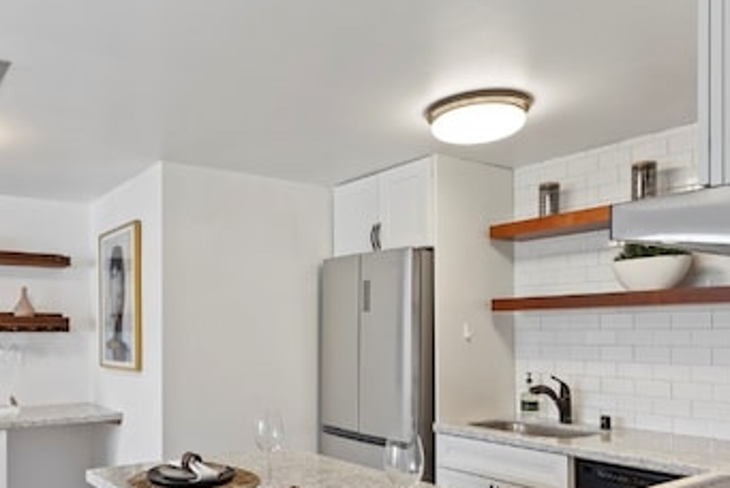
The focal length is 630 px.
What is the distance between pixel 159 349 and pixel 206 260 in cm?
55

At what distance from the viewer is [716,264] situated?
122 inches

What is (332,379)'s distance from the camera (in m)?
3.58

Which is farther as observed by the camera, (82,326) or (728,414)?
(82,326)

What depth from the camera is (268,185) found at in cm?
364

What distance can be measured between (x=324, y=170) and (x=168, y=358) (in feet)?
4.36

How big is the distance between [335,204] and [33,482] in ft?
8.63

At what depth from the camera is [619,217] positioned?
1463 millimetres

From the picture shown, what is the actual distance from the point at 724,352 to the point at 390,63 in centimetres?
194

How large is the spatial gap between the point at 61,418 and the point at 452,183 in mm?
2498

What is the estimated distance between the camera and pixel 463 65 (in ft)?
7.58

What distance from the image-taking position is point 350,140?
3.06m

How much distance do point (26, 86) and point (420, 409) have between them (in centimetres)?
228

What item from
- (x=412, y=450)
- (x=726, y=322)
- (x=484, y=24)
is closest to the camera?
(x=412, y=450)

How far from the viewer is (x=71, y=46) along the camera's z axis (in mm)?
1930

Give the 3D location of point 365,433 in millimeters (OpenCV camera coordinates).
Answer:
(-8, 1013, 3330)

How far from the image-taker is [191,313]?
10.5 feet

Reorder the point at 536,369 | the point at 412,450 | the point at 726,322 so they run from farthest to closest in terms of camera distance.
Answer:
the point at 536,369
the point at 726,322
the point at 412,450

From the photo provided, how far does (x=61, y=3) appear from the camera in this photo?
1685 mm

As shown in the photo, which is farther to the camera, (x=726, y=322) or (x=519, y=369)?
(x=519, y=369)

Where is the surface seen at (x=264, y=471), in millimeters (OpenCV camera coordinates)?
(-324, 737, 1947)

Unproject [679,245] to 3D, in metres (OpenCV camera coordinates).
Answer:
(0.60, 0.01, 1.41)
